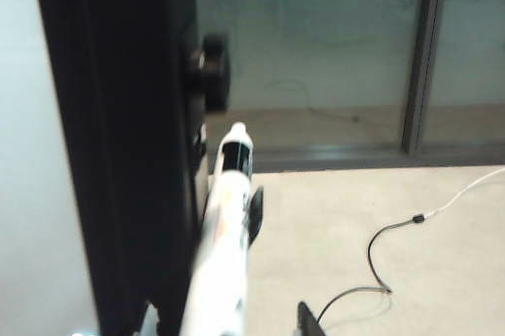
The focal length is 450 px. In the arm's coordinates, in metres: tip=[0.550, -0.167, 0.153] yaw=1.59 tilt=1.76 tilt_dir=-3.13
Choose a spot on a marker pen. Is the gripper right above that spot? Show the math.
Marker pen: at (223, 236)
Going straight down, the gripper lands at: (228, 333)
Gap right in the picture: about -0.005 m
Gap up in the picture: about 0.033 m
Picture right, in the arm's axes = (cos(yaw), sin(yaw)) = (cos(1.59), sin(1.59)) = (-0.019, 1.000)
Picture up, in the arm's axes = (-sin(yaw), cos(yaw)) = (-1.000, -0.019)
Move = gap right * picture right + gap up * picture up = -0.005 * (-0.019, 1.000) + 0.033 * (-1.000, -0.019) = (-0.033, -0.006) m
Goal = tip + move = (0.550, -0.167) + (-0.033, -0.006) = (0.517, -0.173) m
Length of the move = sqrt((-0.033)^2 + (-0.006)^2) = 0.034 m
Lined up (within 0.02 m)? 0.034 >= 0.02, so no
